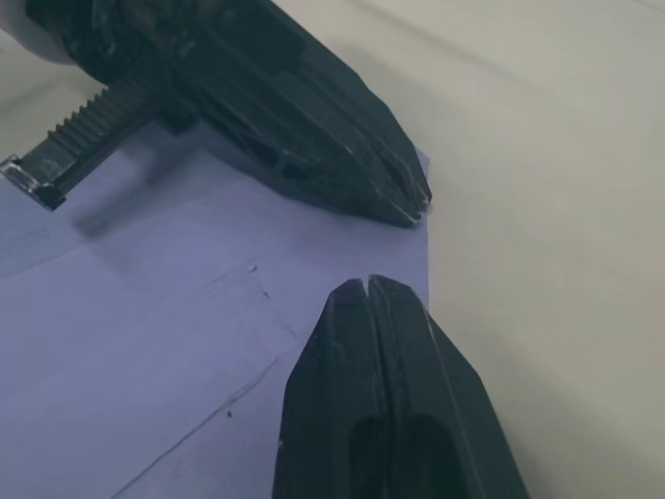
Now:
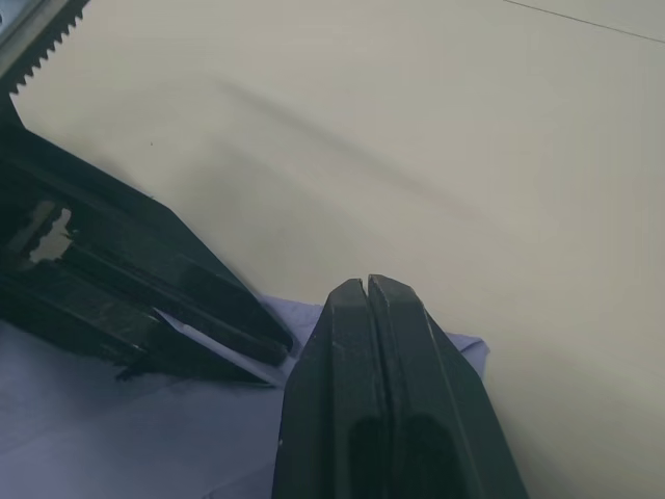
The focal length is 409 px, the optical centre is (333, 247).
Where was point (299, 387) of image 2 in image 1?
on the gripper
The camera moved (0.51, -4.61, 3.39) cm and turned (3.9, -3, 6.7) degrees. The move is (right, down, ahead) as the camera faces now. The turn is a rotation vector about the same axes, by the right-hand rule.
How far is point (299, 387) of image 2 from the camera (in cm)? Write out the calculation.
Same point in image 1: it moves with the camera, so can't triangulate
Estimated depth ≈ 6.4 cm
